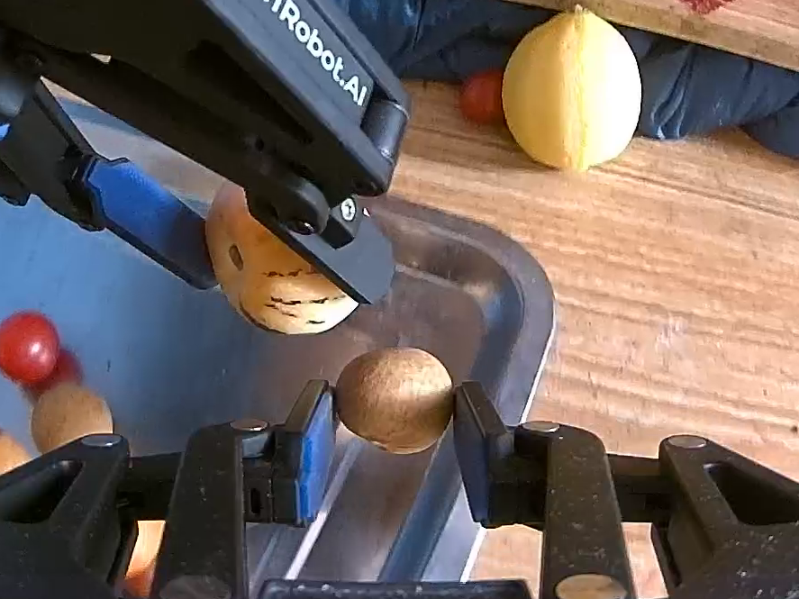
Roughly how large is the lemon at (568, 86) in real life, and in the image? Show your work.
Real span: about 5.8 cm
Opposite edges: (537, 28), (608, 159)
Span in the image = sqrt((608 - 537)^2 + (159 - 28)^2) = 149 px
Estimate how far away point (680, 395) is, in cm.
20.7
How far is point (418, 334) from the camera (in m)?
0.22
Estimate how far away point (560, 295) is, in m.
0.23
